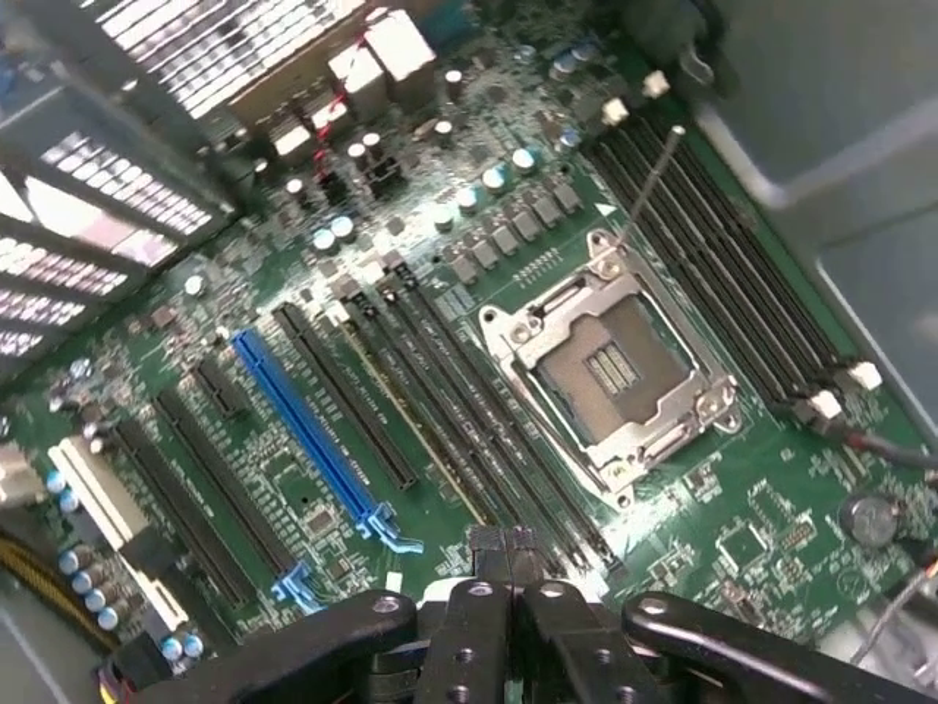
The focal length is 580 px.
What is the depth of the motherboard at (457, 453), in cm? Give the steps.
Actual size ≈ 28.7 cm
Edge pixels: (194, 633), (775, 237)
Apparent size = √((775 − 194)² + (633 − 237)²) = 703 px
Depth = focal length × actual size ÷ apparent size = 580 × 28.7 ÷ 703 = 23.7 cm
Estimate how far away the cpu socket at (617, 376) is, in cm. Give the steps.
Actual size ≈ 8.3 cm
Edge pixels: (554, 288), (671, 453)
Apparent size = √((671 − 554)² + (453 − 288)²) = 202 px
Depth = focal length × actual size ÷ apparent size = 580 × 8.3 ÷ 202 = 23.8 cm
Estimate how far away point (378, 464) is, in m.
0.239
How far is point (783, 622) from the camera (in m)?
0.239
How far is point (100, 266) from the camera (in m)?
0.209
